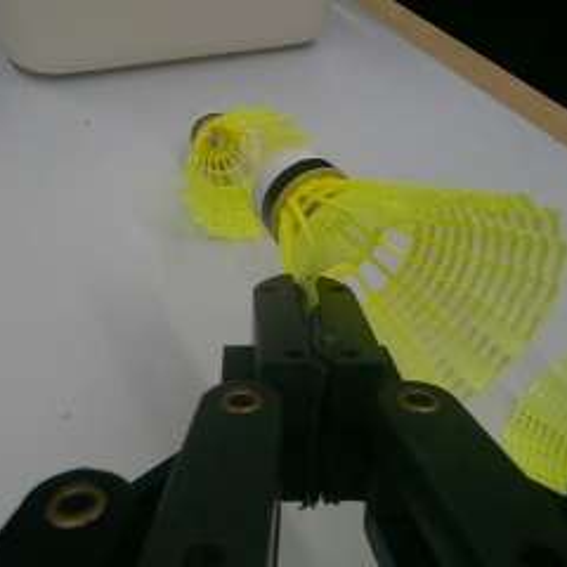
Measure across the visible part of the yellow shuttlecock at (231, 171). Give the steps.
True span ≈ 6.2 cm
Edge pixels: (205, 227), (262, 110)
Span in pixels = √((262 - 205)² + (227 - 110)²) = 130 px
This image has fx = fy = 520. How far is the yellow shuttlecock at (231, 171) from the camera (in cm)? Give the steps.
Distance = focal length × true span / span in pixels = 520 × 6.2 / 130 = 24.8 cm
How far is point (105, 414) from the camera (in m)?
0.19
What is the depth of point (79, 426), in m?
0.18
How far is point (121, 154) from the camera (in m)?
0.29
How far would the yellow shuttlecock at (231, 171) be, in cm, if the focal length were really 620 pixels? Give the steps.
Distance = focal length × true span / span in pixels = 620 × 6.2 / 130 = 29.6 cm
